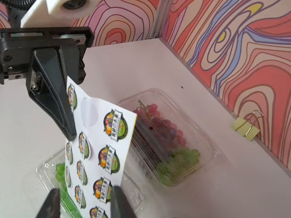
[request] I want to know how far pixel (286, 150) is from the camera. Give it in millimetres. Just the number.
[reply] 617
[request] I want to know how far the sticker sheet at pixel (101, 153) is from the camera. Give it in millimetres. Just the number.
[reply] 158
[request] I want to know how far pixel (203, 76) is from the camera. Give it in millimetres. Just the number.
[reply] 773
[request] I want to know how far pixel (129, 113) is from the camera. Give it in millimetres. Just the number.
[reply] 132
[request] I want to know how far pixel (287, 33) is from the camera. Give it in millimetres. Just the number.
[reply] 550
